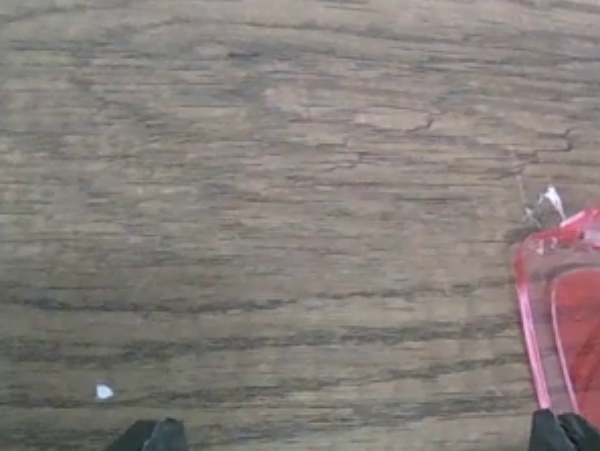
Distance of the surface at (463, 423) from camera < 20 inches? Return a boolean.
true
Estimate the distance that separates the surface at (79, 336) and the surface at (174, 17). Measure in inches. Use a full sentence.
The surface at (174, 17) lies at a distance from the surface at (79, 336) of about 3.4 inches.
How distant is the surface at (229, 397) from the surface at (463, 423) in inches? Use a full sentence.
distance from the surface at (463, 423) to the surface at (229, 397) is roughly 2.1 inches
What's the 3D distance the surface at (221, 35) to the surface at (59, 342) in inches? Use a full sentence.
Measured point to point, the surface at (221, 35) and the surface at (59, 342) are 3.5 inches apart.
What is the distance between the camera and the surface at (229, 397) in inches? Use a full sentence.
The distance between the camera and the surface at (229, 397) comes out to 6.7 inches.
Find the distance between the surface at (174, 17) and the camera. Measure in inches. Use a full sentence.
The photo places the surface at (174, 17) at a depth of 8.0 inches.
